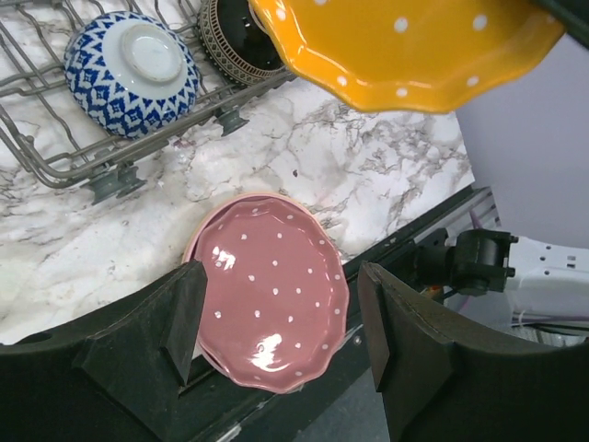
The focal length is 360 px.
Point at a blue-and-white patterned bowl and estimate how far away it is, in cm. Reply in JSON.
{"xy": [132, 77], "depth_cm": 29.2}
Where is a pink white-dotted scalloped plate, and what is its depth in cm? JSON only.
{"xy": [272, 322], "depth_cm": 37.6}
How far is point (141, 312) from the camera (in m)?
0.09
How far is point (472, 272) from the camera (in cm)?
48.5
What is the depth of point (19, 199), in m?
0.29
